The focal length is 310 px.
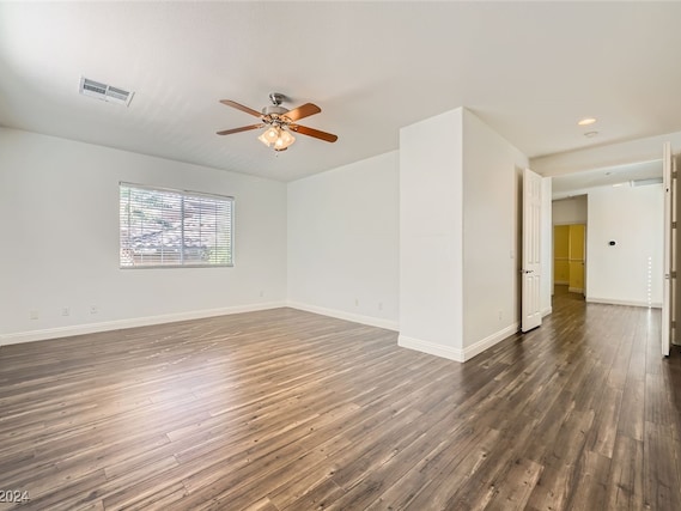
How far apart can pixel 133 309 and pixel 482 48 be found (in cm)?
577

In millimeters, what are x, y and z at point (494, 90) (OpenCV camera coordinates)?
(1504, -1606, 3020)

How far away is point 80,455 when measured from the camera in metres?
1.89

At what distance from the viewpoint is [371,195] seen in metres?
5.39

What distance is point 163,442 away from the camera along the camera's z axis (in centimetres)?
202

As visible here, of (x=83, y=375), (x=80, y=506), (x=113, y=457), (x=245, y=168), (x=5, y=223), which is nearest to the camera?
(x=80, y=506)

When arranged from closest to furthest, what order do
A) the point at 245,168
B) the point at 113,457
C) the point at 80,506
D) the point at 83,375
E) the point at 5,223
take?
1. the point at 80,506
2. the point at 113,457
3. the point at 83,375
4. the point at 5,223
5. the point at 245,168

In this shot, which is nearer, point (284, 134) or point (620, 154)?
point (284, 134)

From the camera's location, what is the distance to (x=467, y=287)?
139 inches

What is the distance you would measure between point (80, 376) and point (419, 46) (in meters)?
4.24

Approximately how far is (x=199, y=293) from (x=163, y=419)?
3797 millimetres

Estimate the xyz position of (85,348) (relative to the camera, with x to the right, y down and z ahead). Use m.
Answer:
(-3.19, 1.17, 3.96)

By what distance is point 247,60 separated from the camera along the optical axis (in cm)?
257

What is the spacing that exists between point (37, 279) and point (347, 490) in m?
5.12

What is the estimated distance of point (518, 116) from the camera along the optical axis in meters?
3.61

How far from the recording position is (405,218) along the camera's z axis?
3992 mm

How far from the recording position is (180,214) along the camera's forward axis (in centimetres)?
567

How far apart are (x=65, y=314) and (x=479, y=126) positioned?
6.16 metres

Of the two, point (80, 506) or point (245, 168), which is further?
point (245, 168)

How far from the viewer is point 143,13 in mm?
2077

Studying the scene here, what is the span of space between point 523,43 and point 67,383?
15.8 feet

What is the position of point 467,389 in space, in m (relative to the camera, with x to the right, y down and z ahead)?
(1.12, 1.18, 2.75)

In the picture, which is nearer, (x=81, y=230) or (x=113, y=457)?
(x=113, y=457)
